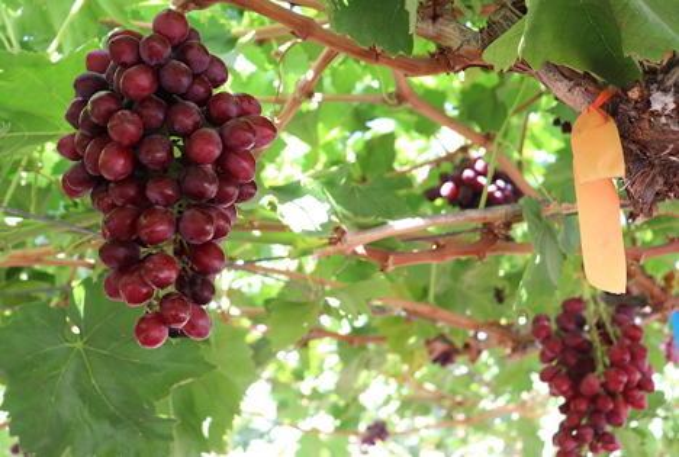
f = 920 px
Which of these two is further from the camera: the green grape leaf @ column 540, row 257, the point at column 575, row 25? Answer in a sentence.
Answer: Between the green grape leaf @ column 540, row 257 and the point at column 575, row 25, the more distant from the lens is the green grape leaf @ column 540, row 257.
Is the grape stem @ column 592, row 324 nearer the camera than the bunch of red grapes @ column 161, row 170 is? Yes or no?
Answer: No
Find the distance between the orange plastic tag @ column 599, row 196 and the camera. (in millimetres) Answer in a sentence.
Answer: The orange plastic tag @ column 599, row 196 is at a depth of 638 mm.
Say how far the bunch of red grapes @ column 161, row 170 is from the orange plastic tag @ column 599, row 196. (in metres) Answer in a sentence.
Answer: Between the bunch of red grapes @ column 161, row 170 and the orange plastic tag @ column 599, row 196, the distance is 0.30 m.
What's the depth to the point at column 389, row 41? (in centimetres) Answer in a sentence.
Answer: The point at column 389, row 41 is at a depth of 64 cm.
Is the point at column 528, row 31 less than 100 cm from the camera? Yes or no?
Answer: Yes
